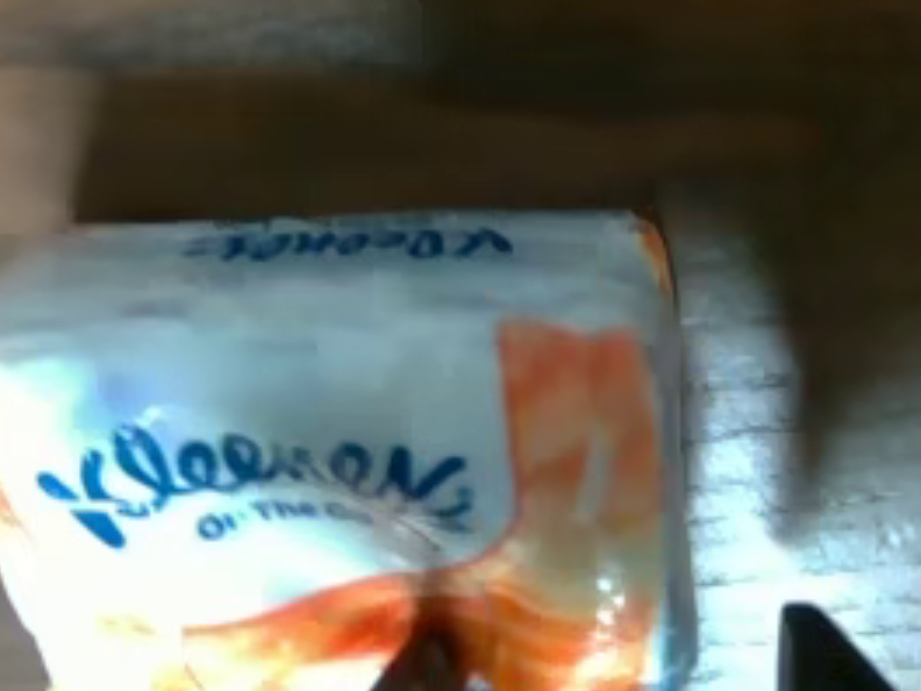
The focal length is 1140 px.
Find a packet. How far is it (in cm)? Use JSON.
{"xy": [291, 427], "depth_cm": 7.7}
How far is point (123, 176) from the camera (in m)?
0.10
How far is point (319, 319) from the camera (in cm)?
7.8
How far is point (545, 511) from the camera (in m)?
0.08
